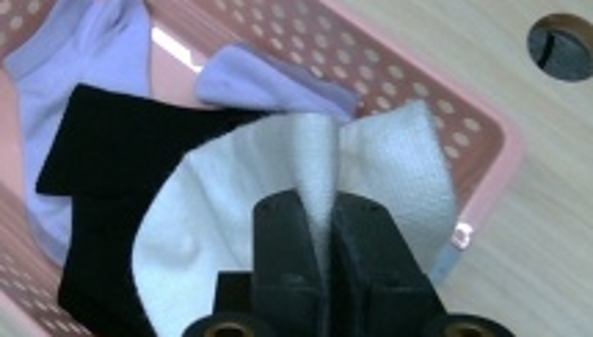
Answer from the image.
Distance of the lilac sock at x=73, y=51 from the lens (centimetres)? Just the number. 37.5
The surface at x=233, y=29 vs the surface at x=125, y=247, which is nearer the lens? surface at x=125, y=247
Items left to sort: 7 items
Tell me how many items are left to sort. 7 items
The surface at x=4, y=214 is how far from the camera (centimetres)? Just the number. 34.1
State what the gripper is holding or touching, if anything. It is pinching a white piece of fabric that looks like a sock.
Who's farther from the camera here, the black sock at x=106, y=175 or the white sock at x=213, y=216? black sock
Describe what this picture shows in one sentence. A black gripper is pinching a white piece of fabric, likely a sock, over a pink perforated basket that also holds black and lilac fabric items, on a light wood-look surface.
